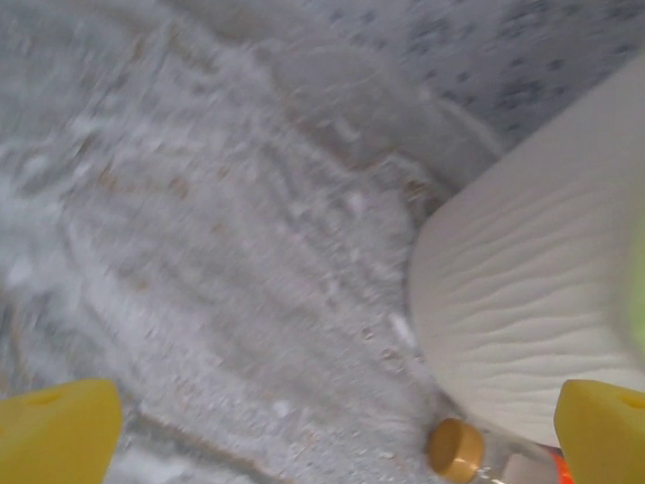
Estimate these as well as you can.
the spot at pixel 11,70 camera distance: 0.290 m
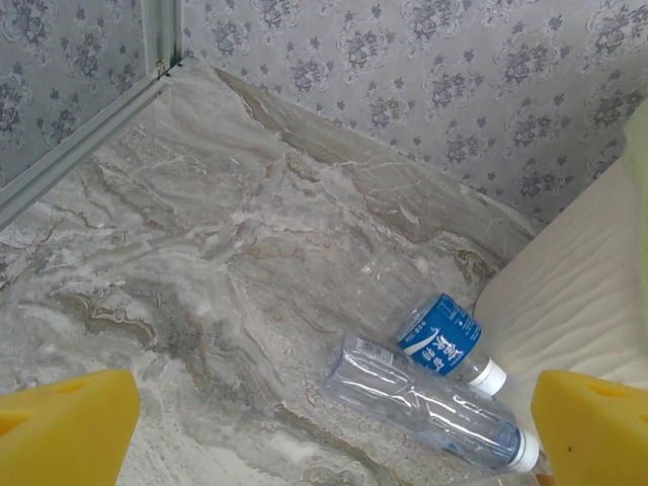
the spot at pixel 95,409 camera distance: 0.079 m
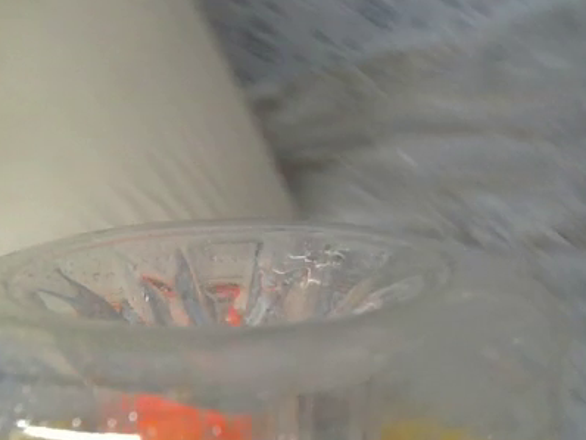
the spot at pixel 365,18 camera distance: 0.540 m
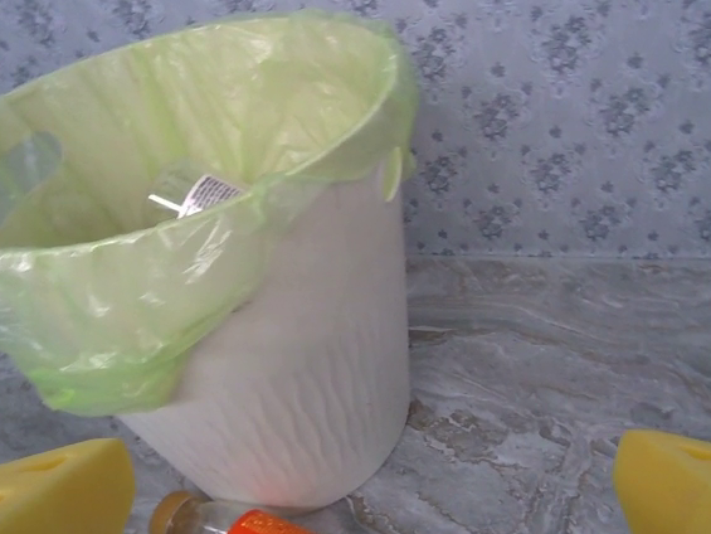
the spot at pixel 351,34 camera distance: 0.307 m
